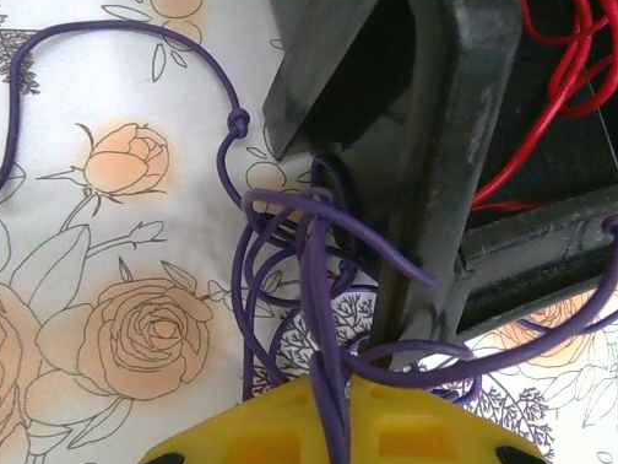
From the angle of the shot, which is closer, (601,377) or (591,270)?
(591,270)

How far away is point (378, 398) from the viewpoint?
0.08 m

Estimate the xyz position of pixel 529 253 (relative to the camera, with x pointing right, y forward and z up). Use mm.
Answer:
(40, 84, -4)

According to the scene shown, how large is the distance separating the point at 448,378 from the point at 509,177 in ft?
0.23

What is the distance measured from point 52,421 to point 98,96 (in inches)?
2.79

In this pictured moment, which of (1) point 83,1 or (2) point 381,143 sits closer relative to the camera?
(2) point 381,143

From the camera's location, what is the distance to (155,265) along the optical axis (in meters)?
0.11

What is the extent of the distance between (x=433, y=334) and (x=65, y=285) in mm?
77

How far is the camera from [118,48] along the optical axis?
115 millimetres

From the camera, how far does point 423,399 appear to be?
0.253ft

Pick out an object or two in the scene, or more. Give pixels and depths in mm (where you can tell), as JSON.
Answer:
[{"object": "black bin", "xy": [472, 74], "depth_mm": 48}, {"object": "purple cable", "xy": [323, 332]}]

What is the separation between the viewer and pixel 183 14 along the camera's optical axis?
0.395ft

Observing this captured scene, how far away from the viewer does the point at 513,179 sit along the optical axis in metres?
0.14

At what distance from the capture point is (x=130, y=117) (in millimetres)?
113

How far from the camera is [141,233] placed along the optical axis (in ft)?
0.36

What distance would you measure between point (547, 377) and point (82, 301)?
0.394 feet

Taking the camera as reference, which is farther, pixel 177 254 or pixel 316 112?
pixel 177 254

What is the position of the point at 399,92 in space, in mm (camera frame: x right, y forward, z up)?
(13, 68, 20)
